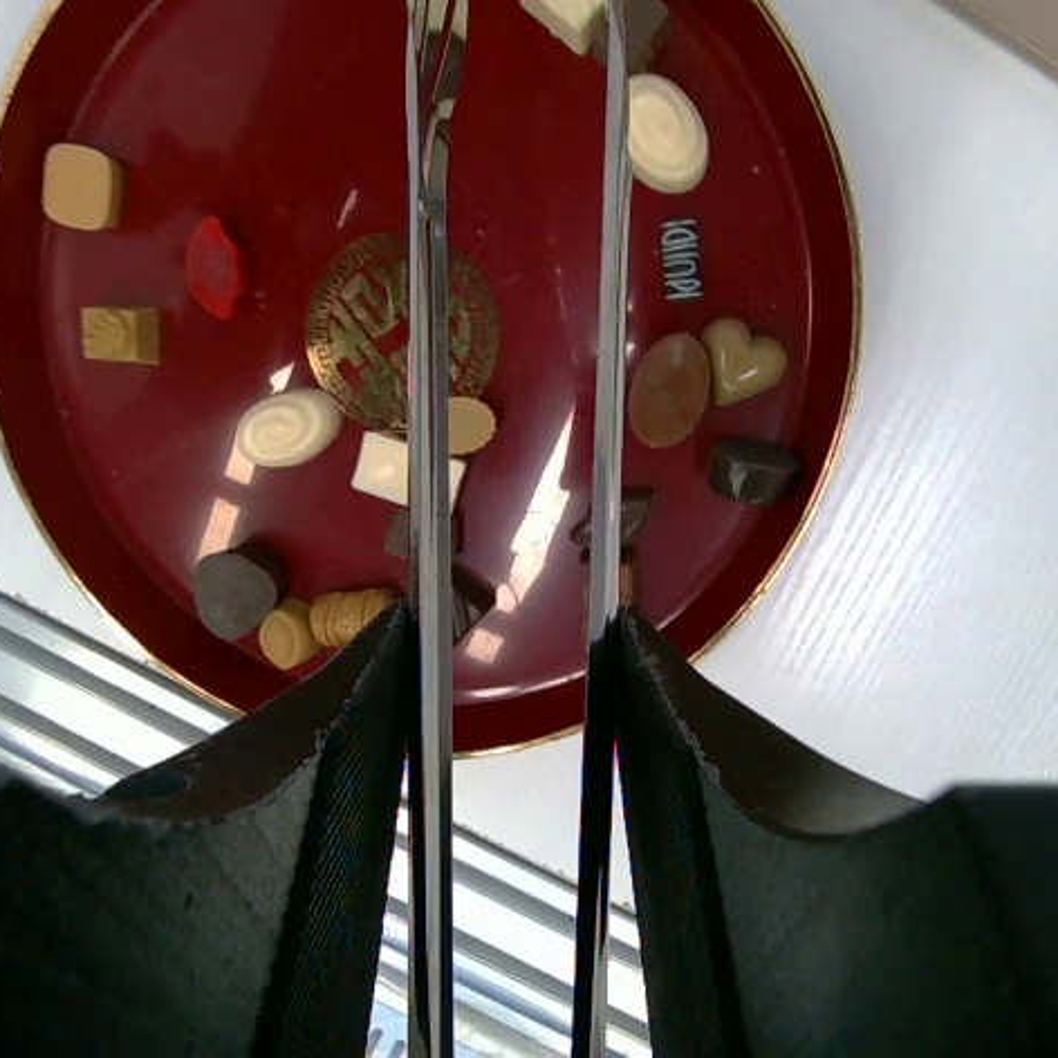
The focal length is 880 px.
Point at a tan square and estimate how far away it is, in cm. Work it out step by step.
Pixel: (117, 335)
Endpoints: (84, 336), (158, 336)
Size in pixels = 158 - 84 = 74 px
Real size ≈ 2.5 cm
Depth = focal length · real size / size in pixels = 880 · 2.5 / 74 = 29.7 cm
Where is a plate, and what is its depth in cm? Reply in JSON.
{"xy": [243, 99], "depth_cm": 29.9}
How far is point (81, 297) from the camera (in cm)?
32.2
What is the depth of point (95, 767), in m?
0.37
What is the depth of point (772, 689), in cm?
31.8
